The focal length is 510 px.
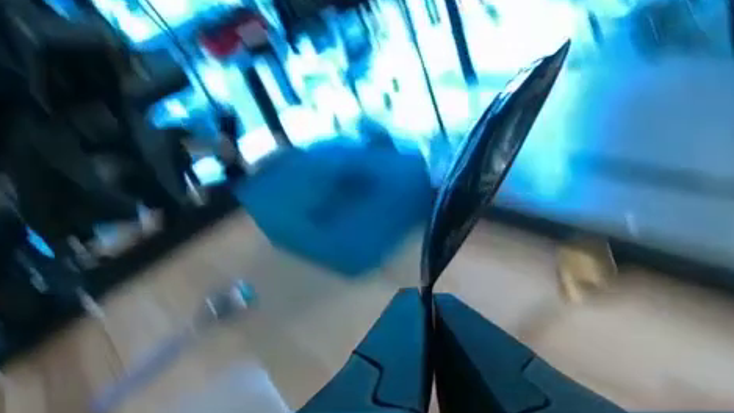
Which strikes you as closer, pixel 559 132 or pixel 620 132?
pixel 620 132

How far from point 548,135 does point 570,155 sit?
250 mm

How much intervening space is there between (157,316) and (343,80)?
10.615ft

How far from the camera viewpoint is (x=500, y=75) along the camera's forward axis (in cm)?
327.4

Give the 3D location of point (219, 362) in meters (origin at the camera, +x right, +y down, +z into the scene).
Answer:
(-0.120, 0.128, 0.417)

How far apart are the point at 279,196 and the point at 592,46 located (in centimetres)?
314.5

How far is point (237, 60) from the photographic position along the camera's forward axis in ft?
8.070

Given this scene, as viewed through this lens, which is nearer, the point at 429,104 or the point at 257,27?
the point at 257,27

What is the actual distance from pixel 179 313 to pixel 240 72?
86.09 inches

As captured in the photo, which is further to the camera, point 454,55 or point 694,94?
point 454,55

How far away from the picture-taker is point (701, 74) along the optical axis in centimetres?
235.8

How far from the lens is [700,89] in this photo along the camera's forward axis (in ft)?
7.346

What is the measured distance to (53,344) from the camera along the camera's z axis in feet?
1.767

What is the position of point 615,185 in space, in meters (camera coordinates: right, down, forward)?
(0.948, -0.080, 1.885)

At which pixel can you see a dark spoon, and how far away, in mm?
[482,154], 110 mm

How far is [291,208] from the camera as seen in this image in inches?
22.94

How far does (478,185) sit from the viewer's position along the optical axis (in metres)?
0.109

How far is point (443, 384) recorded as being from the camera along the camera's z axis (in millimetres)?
87
